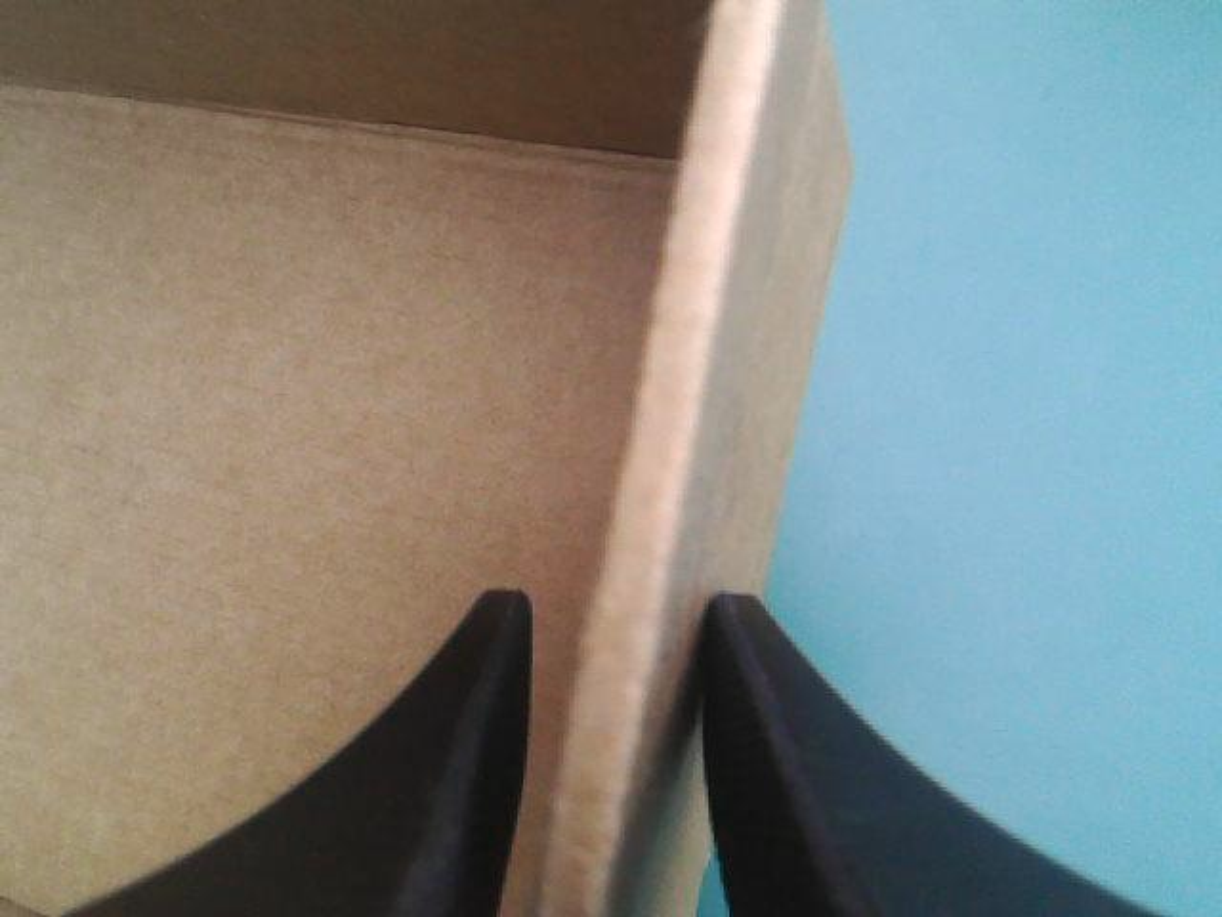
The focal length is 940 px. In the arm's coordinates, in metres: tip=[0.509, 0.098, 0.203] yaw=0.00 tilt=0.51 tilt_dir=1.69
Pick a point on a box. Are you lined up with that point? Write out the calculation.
Box: pixel (409, 306)
Going straight down, the gripper lands at: (619, 662)
Gap right in the picture ≈ -0.041 m
Gap up in the picture ≈ 0.058 m
Picture right, in the arm's axes = (cos(yaw), sin(yaw)) = (cos(0.00), sin(0.00)) = (1.000, 0.000)
Picture up, in the arm's axes = (-sin(yaw), cos(yaw)) = (0.000, 1.000)
Move = gap right × picture right + gap up × picture up = -0.041 × (1.000, 0.000) + 0.058 × (0.000, 1.000) = (-0.041, 0.058) m
Goal = tip + move = (0.509, 0.098) + (-0.041, 0.058) = (0.468, 0.156) m
Distance to move = √((-0.041)² + 0.058²) = 0.071 m
Lined up (within 0.02 m)? 0.071 ≥ 0.02, so no
